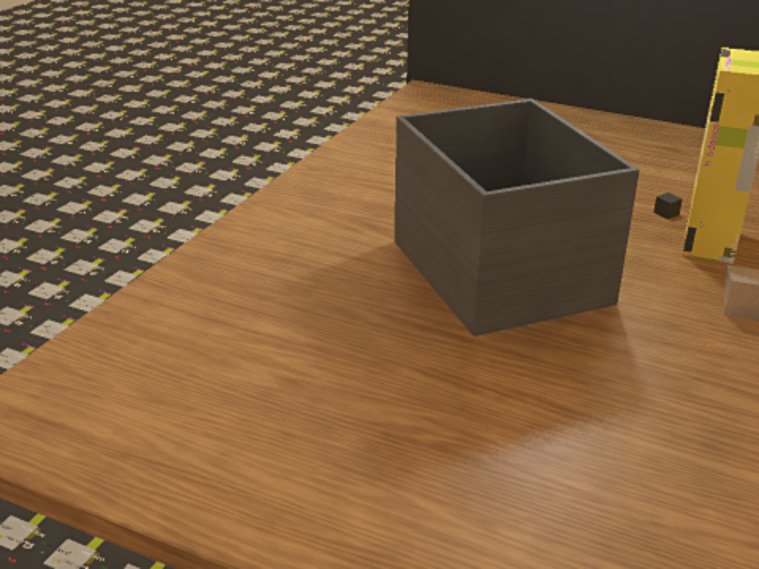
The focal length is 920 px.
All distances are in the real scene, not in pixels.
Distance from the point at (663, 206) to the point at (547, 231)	345 millimetres
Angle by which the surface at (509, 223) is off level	90°
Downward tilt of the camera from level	31°
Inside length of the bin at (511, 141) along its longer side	214 millimetres
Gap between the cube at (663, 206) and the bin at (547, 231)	179 millimetres
